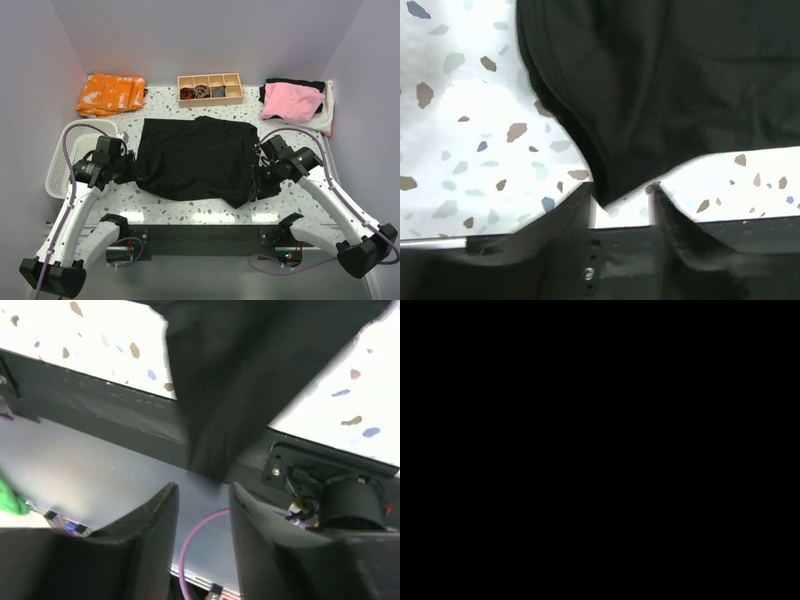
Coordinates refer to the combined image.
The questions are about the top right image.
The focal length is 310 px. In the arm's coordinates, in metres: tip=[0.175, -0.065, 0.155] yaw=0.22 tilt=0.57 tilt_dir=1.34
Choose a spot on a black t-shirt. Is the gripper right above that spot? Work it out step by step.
Black t-shirt: pixel (696, 64)
Where the gripper would land: (585, 114)
Offset right in the image ≈ 0.108 m
Offset up in the image ≈ 0.042 m
Image right, in the arm's axes = (cos(yaw), sin(yaw)) = (cos(0.22), sin(0.22)) = (0.976, 0.218)
Image up, in the arm's axes = (-sin(yaw), cos(yaw)) = (-0.218, 0.976)
Move = offset right × image right + offset up × image up = 0.108 × (0.976, 0.218) + 0.042 × (-0.218, 0.976) = (0.096, 0.065) m
Target = tip + move = (0.175, -0.065) + (0.096, 0.065) = (0.271, 0.000) m
Length of the move = √(0.096² + 0.065²) = 0.116 m
Lined up (within 0.02 m)? 0.116 ≥ 0.02, so no
